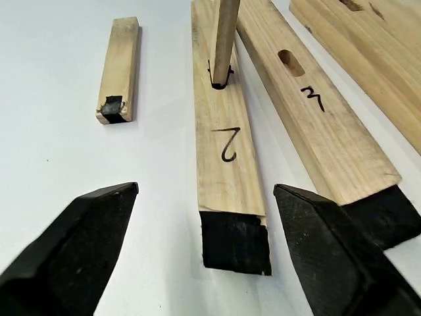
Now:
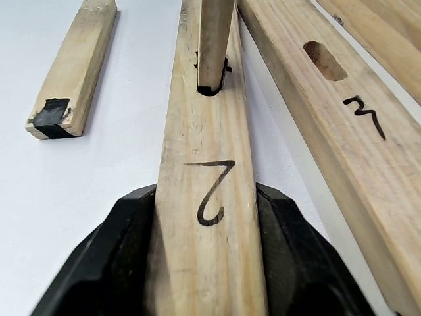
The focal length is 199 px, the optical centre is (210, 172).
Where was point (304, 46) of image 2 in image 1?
[278, 53]
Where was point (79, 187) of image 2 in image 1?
[137, 153]
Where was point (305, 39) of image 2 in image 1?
[279, 48]
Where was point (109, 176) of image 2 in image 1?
[155, 145]
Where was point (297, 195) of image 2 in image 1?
[278, 151]
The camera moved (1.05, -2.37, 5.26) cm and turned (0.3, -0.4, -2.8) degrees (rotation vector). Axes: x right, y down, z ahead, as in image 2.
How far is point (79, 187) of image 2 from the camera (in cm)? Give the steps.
Match in image 1: (137, 153)
Lens distortion: small
Without the rotation = (137, 153) rotated by (-0.3, 0.4, 2.8) degrees = (140, 151)
Parallax in x = 140 - 79 = 61 px
Pixels from centre = 140 - 210 = -70 px
Depth = (focal length · move right - pixels from centre · move ahead) / parallax = (199 · 1.05 - (-70) · 5.26) / 61 = (208.95 - (-368.2)) / 61 = 577.15 / 61 = 9.5 cm
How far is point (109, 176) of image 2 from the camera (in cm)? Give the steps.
Match in image 1: (155, 145)
Lens distortion: small
Without the rotation = (155, 145) rotated by (-0.3, 0.4, 2.8) degrees = (158, 143)
Parallax in x = 158 - 109 = 49 px
Pixels from centre = 158 - 210 = -52 px
Depth = (focal length · move right - pixels from centre · move ahead) / parallax = (199 · 1.05 - (-52) · 5.26) / 49 = (208.95 - (-273.52)) / 49 = 482.47 / 49 = 9.8 cm
